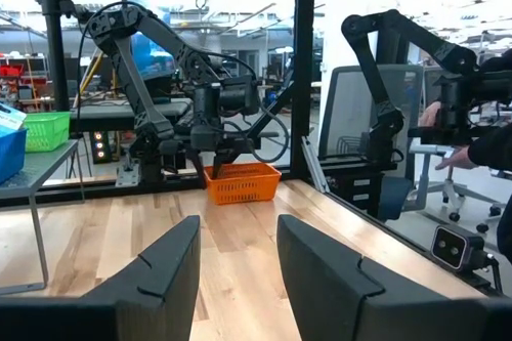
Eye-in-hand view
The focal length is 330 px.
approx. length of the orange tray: 0.150m.
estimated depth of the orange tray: 0.672m.
